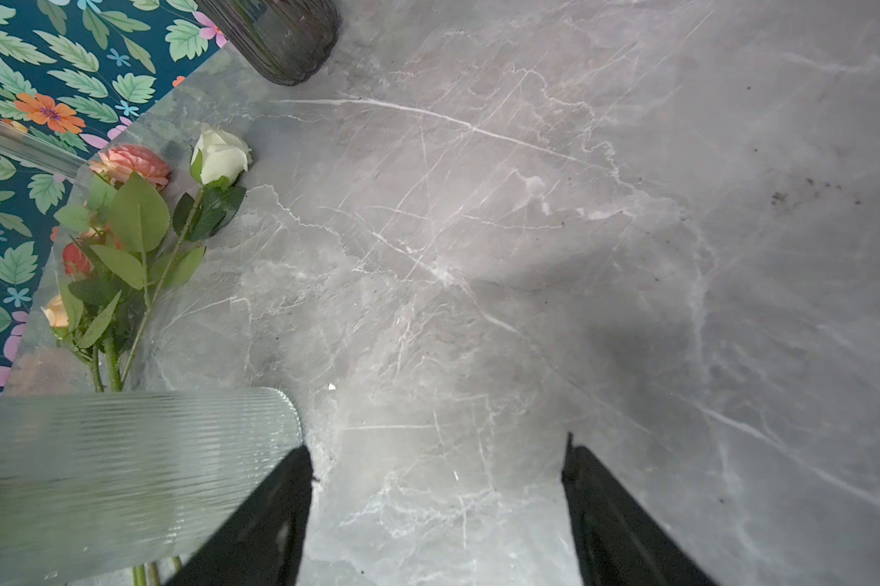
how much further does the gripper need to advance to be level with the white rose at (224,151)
About 29.2 centimetres.

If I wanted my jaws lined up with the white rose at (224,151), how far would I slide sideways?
19.8 centimetres left, roughly.

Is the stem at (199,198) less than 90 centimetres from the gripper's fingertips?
Yes

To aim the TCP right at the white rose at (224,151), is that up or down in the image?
Go up to aim at the white rose at (224,151).

